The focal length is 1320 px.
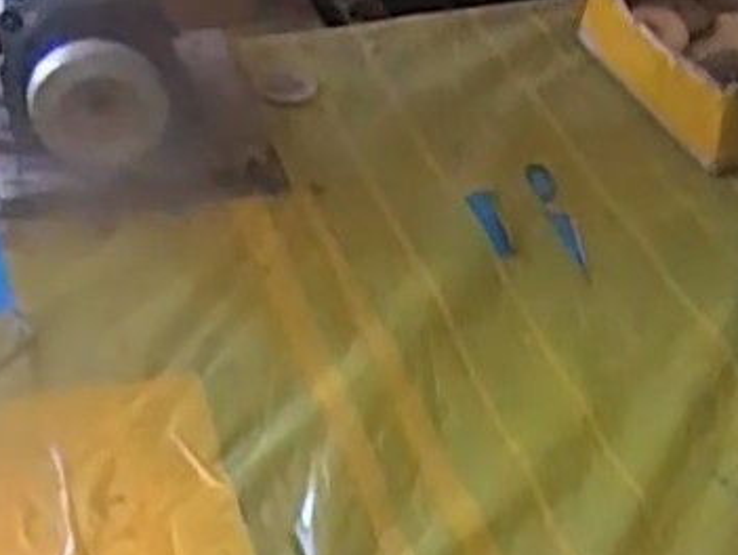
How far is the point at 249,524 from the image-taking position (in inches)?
24.40

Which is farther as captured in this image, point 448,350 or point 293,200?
point 293,200

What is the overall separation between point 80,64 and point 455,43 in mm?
292

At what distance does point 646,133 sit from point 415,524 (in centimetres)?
36.7

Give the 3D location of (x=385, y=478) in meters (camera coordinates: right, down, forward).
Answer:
(0.009, 0.098, 0.645)

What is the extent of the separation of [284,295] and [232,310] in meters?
0.031

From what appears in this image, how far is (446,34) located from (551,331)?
12.55 inches

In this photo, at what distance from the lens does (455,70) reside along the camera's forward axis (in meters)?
0.928

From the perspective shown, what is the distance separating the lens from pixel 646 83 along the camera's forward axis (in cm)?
85.8

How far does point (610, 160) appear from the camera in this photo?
0.848 m

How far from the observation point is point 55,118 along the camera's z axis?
0.799 meters

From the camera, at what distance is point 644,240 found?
78.6 centimetres

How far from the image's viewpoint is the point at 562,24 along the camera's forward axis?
3.212ft

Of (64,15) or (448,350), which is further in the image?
(64,15)

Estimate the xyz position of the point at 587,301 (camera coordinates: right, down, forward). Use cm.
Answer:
(12.4, 1.4, 73.9)

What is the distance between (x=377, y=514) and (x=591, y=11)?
1.385 feet

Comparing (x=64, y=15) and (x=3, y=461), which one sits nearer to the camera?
(x=3, y=461)

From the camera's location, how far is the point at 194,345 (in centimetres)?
71.8

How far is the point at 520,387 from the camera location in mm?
689

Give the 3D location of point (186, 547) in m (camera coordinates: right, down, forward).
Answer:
(-0.083, 0.124, 0.617)

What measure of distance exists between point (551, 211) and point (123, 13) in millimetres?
275
